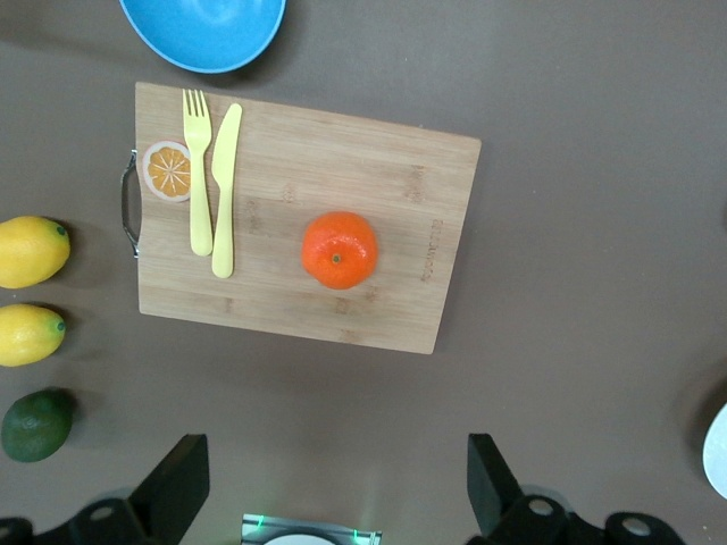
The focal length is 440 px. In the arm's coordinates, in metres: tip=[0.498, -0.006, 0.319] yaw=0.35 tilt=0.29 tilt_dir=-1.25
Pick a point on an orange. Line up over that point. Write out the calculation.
Orange: pixel (340, 249)
Where the gripper would land: (356, 242)
Offset right in the image ≈ -0.015 m
Offset up in the image ≈ -0.004 m
Image right, in the arm's axes = (cos(yaw), sin(yaw)) = (cos(0.35), sin(0.35)) = (0.939, 0.343)
Image up, in the arm's axes = (-sin(yaw), cos(yaw)) = (-0.343, 0.939)
Move = offset right · image right + offset up · image up = -0.015 · (0.939, 0.343) + (-0.004) · (-0.343, 0.939) = (-0.013, -0.009) m
New position = tip + move = (0.498, -0.006) + (-0.013, -0.009) = (0.485, -0.015) m
Distance to move = √((-0.013)² + (-0.009)²) = 0.016 m
Lined up before moving (within 0.02 m)? 0.016 < 0.02, so yes
